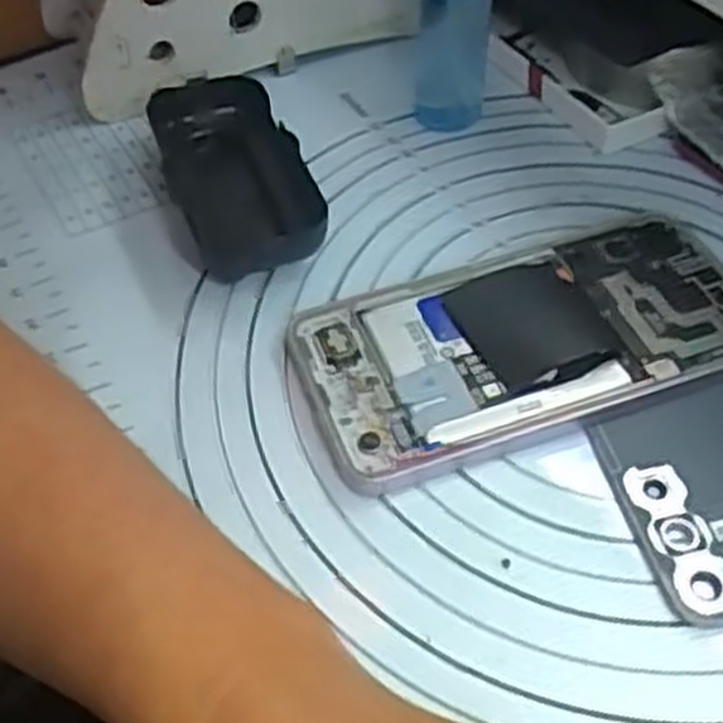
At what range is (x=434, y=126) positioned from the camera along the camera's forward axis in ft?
1.432

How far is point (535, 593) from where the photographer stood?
0.304 meters

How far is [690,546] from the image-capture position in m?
0.307

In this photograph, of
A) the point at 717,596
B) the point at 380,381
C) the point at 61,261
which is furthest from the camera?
the point at 61,261

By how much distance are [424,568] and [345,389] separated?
66mm

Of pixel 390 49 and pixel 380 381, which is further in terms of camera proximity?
pixel 390 49

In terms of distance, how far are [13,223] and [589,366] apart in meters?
0.233

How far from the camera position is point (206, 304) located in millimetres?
370

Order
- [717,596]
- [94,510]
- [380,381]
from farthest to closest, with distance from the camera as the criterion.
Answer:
1. [380,381]
2. [717,596]
3. [94,510]

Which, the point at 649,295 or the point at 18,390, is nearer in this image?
the point at 18,390

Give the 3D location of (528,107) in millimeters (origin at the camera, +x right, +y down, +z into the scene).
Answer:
(75, -114, 442)

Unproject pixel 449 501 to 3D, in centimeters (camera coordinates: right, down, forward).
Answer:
(2.7, 4.3, 32.0)

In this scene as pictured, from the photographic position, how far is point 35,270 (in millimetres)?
380

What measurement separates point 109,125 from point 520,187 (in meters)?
0.184

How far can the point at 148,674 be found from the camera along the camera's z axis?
0.231 meters

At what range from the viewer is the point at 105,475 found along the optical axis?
0.270m

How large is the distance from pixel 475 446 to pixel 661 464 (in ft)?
0.191

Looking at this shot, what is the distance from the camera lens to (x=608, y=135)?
420mm

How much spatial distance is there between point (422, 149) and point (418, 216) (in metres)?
0.043

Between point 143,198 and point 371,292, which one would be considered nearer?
point 371,292

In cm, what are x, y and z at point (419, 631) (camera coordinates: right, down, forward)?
(1.6, 7.6, 29.6)

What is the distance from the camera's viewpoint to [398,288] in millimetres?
368

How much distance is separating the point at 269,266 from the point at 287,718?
190 mm
